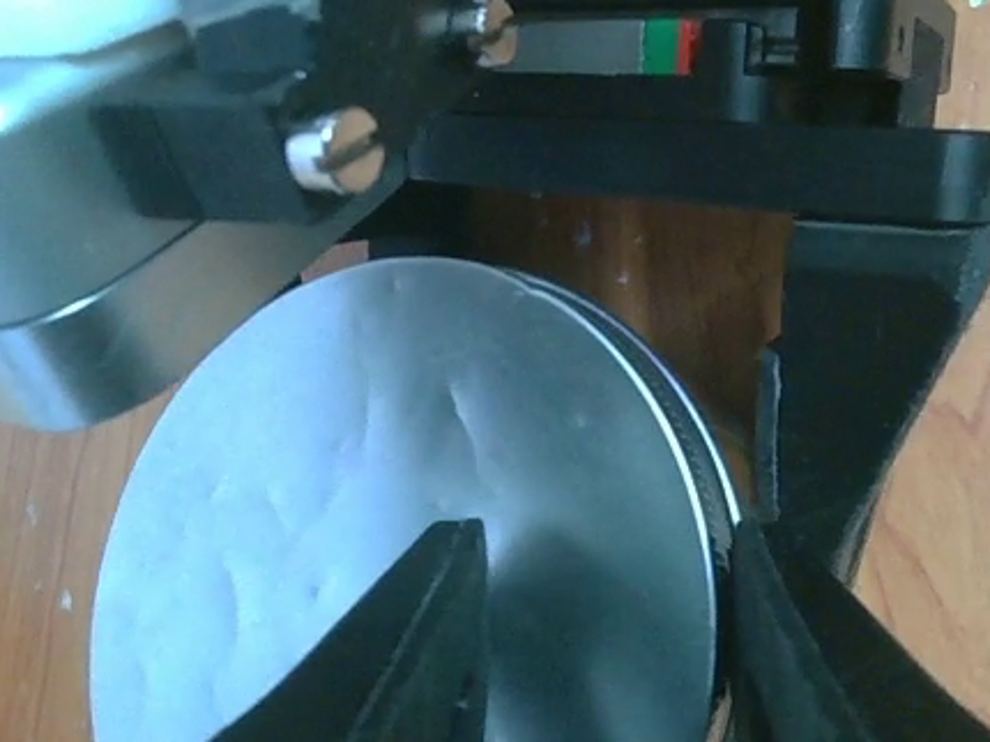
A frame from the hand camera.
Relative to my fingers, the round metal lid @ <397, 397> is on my left.
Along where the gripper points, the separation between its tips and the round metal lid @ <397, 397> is 0.02 m.
